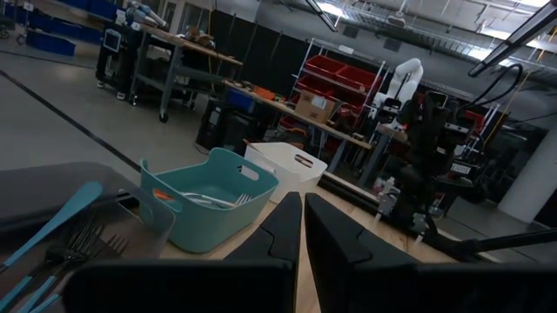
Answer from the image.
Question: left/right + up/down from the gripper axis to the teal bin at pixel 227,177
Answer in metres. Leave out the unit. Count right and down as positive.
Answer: -0.109, 0.155

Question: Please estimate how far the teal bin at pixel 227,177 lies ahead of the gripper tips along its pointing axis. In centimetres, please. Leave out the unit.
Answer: 38.2

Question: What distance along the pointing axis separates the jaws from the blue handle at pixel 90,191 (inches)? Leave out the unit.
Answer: 7.0

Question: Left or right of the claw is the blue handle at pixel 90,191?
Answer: left

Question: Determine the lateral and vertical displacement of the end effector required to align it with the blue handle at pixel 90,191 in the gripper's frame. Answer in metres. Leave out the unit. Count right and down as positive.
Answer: -0.218, 0.082

